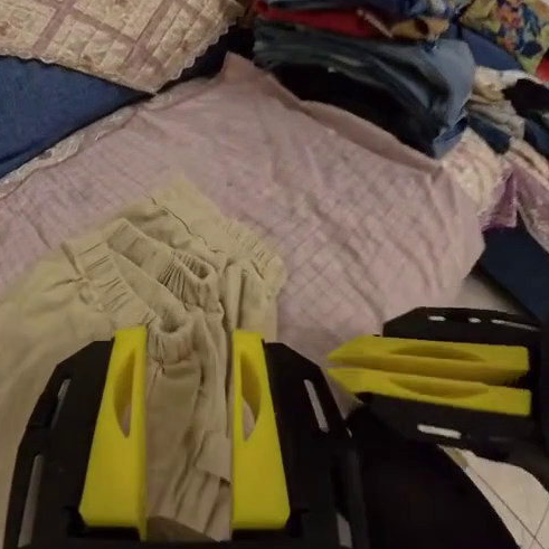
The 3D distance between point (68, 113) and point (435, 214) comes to 35.1 inches.
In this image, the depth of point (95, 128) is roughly 28.1 inches.
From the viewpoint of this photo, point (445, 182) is 28.8 inches away.
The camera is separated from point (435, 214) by 26.2 inches.
